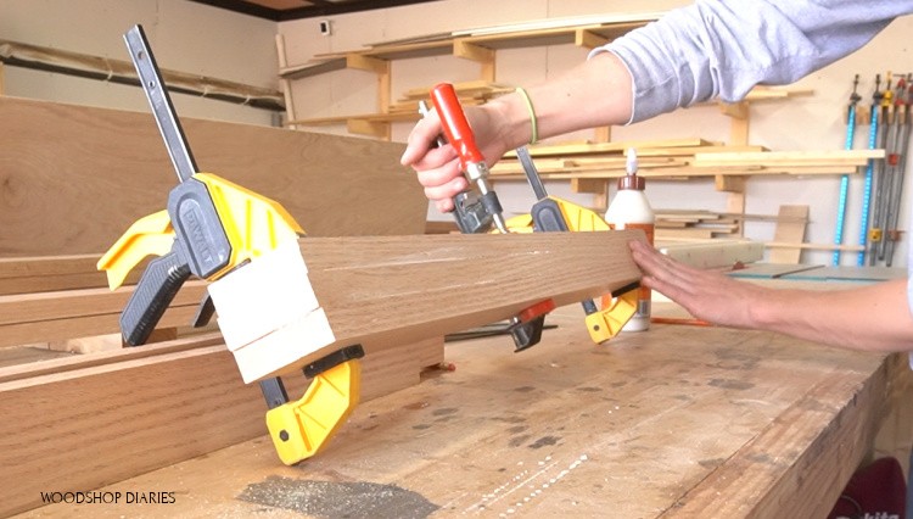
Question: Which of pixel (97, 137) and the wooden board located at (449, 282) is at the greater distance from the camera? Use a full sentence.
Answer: Of pixel (97, 137) and the wooden board located at (449, 282), the camera is farther from pixel (97, 137).

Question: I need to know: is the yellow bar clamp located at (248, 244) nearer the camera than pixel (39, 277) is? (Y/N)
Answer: Y

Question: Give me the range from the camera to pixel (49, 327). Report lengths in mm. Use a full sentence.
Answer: In camera coordinates, pixel (49, 327) has a depth of 1545 millimeters.

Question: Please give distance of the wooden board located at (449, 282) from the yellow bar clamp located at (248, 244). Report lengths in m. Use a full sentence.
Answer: The real-world distance between the wooden board located at (449, 282) and the yellow bar clamp located at (248, 244) is approximately 0.251 meters.

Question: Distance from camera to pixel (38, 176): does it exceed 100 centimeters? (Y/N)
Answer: Y

